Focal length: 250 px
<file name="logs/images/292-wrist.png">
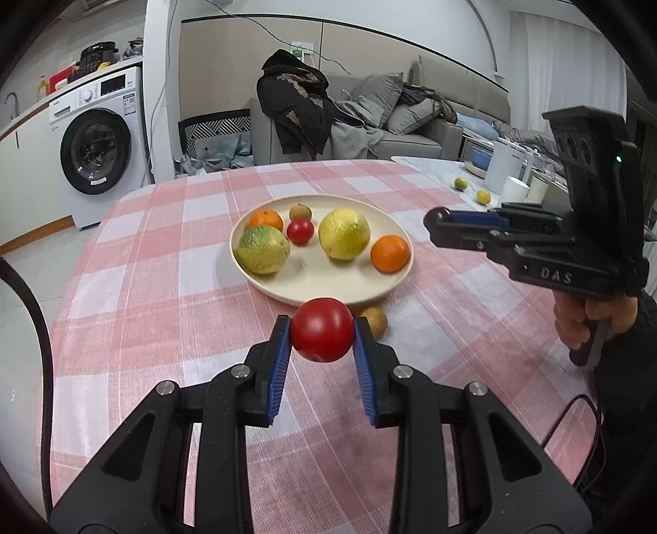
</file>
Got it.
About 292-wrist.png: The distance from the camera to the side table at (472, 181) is 864 mm.
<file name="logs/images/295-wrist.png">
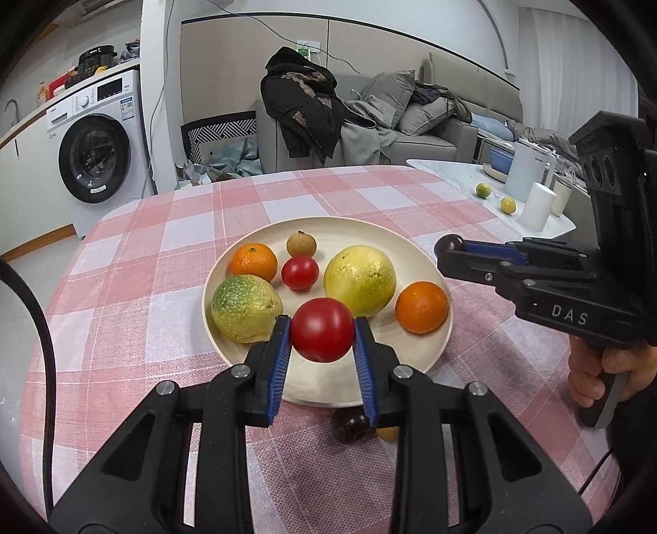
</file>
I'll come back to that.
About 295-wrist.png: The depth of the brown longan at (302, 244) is 234 mm.
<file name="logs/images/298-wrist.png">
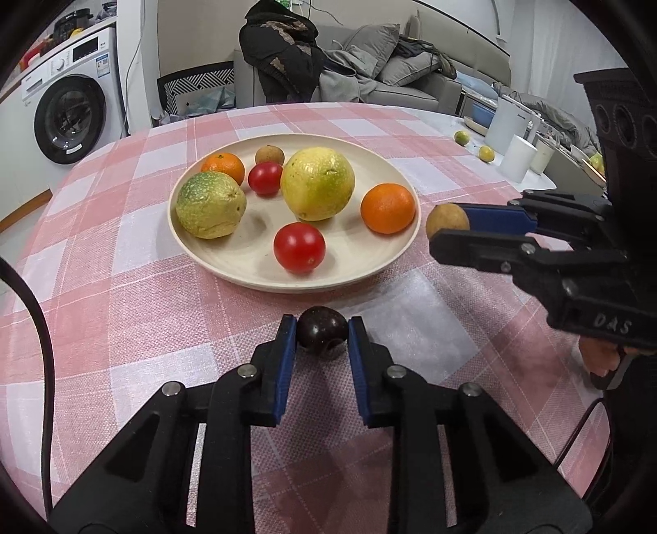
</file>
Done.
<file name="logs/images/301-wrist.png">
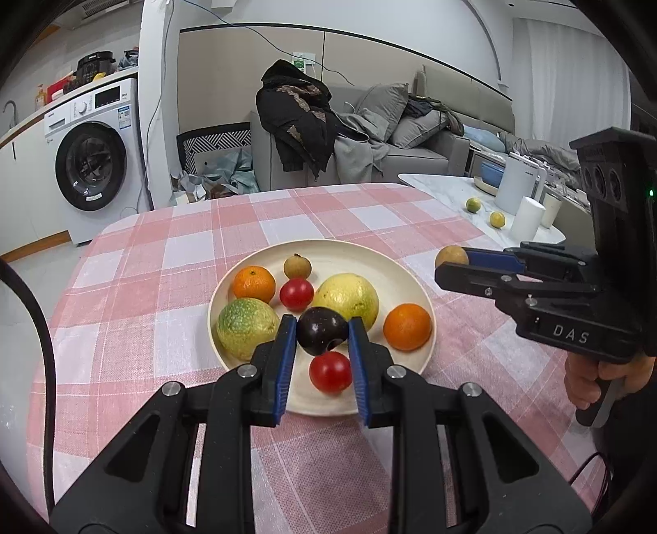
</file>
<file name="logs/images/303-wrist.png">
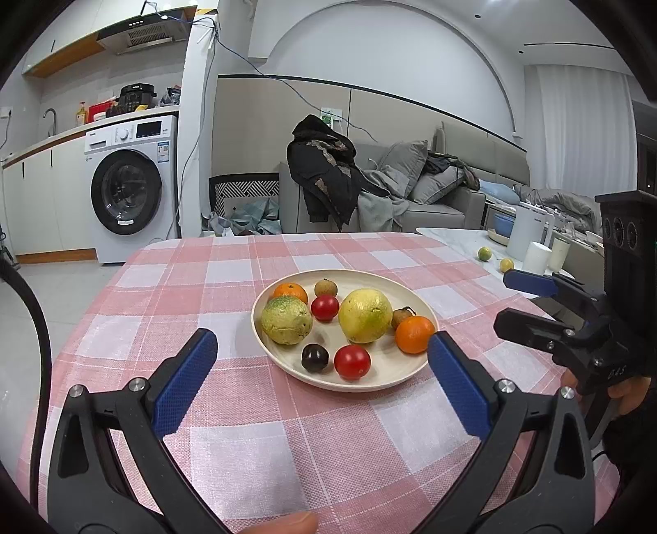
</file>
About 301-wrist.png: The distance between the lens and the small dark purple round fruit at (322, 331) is 114 mm.
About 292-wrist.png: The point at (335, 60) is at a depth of 1526 mm.
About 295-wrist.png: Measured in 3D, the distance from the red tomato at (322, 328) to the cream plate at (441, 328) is 108 mm.
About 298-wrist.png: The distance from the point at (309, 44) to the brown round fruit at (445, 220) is 1246 mm.
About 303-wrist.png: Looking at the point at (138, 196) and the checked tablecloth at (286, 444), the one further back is the point at (138, 196).
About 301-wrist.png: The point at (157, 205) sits 1120 mm from the camera.
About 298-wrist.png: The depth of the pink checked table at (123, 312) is 125 mm.
